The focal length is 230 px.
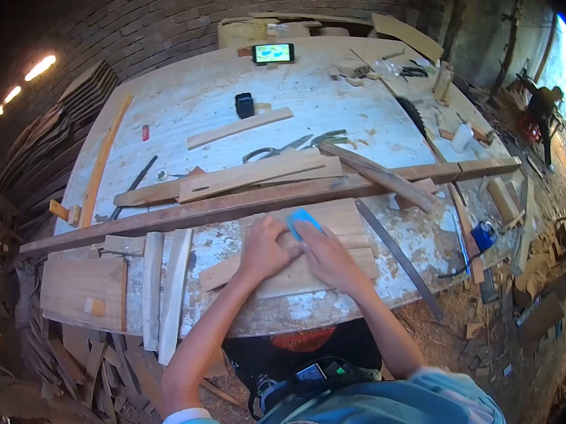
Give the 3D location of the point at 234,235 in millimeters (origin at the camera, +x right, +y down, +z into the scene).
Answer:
(-97, 46, 448)

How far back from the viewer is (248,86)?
0.701 m

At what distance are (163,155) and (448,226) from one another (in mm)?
763

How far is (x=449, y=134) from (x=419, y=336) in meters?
1.078

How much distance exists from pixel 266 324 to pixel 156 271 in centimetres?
25.3

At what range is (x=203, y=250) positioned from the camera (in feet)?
1.434

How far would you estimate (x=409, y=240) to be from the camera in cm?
41.4

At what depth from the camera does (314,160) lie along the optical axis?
0.447m

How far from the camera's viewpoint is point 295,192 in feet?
1.400

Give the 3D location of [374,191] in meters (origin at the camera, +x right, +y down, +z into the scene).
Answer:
(0.209, -0.046, 0.487)

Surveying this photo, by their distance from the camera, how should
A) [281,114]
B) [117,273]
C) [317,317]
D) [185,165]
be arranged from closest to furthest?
[317,317] < [117,273] < [185,165] < [281,114]

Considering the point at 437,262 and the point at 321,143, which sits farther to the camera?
the point at 321,143

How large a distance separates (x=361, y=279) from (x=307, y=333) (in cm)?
89.3

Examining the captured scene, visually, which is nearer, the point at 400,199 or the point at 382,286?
the point at 382,286

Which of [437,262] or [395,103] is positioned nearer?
[437,262]

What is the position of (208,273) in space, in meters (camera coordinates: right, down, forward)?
(-0.134, 0.111, 0.384)

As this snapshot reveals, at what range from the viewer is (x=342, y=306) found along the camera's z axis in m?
0.370

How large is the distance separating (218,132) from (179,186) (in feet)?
0.706

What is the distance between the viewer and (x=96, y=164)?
55.8 centimetres

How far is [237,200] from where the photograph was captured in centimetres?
43.0

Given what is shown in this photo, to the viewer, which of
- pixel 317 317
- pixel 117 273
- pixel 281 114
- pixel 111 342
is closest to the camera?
pixel 317 317

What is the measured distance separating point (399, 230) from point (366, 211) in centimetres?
8.4

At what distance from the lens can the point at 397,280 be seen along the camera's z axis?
38.0 cm
